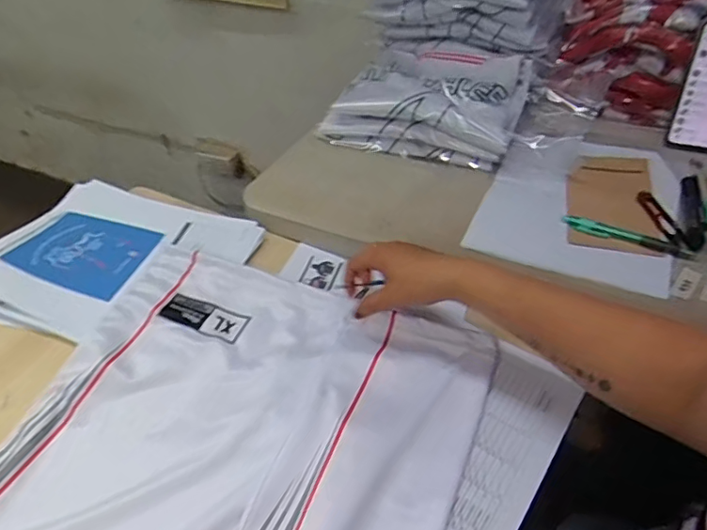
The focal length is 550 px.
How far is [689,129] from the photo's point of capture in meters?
0.744

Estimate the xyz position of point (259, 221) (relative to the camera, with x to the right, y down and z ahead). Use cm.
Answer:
(-12.1, -5.6, 70.8)

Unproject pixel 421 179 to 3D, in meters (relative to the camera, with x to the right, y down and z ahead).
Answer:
(0.090, -0.112, 0.728)

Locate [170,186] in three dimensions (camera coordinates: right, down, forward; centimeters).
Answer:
(-58.5, -25.1, 176.4)

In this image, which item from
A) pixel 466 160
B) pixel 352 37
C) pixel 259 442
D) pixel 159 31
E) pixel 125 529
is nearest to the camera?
pixel 125 529

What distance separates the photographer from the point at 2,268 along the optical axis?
632 millimetres

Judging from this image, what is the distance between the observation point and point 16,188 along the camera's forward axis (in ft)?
7.268

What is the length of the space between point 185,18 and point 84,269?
95.2cm

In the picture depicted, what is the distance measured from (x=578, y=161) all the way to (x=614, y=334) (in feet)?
1.223

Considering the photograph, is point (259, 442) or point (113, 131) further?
point (113, 131)

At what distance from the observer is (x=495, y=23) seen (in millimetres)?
811

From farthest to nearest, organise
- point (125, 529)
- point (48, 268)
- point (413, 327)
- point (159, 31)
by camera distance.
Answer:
point (159, 31)
point (48, 268)
point (413, 327)
point (125, 529)

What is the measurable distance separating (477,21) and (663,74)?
268 millimetres

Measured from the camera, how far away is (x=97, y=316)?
23.51 inches

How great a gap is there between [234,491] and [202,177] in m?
1.293

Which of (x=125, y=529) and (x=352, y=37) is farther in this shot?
(x=352, y=37)

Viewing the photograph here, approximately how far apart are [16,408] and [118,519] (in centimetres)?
16.9

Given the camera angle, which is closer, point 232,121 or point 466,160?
point 466,160

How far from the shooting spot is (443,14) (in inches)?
32.66

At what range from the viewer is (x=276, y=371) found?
55.5 cm

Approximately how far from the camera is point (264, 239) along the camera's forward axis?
704mm

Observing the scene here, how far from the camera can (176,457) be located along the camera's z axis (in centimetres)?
50.1

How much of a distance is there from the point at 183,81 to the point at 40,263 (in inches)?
39.04
